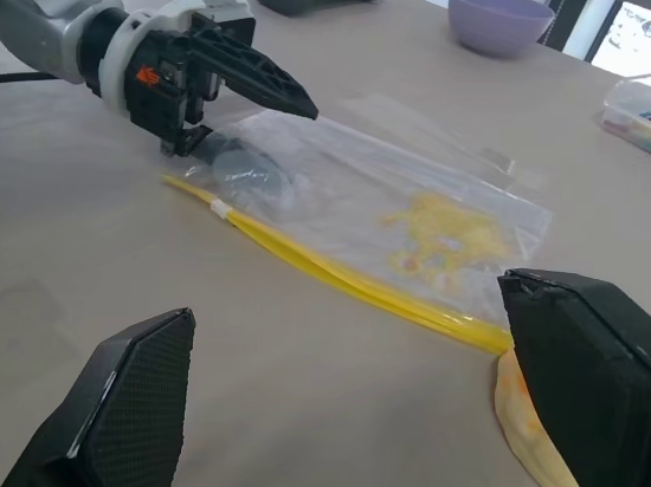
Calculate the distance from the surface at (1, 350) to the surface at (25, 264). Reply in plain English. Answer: About 0.049 meters apart.
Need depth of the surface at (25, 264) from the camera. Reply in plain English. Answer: I'd estimate 0.213 meters.
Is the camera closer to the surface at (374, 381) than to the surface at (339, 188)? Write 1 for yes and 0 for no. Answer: 1
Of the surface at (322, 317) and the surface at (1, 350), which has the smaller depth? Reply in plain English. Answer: the surface at (1, 350)
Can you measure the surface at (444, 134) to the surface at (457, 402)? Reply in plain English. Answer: Estimated: 0.259 meters.
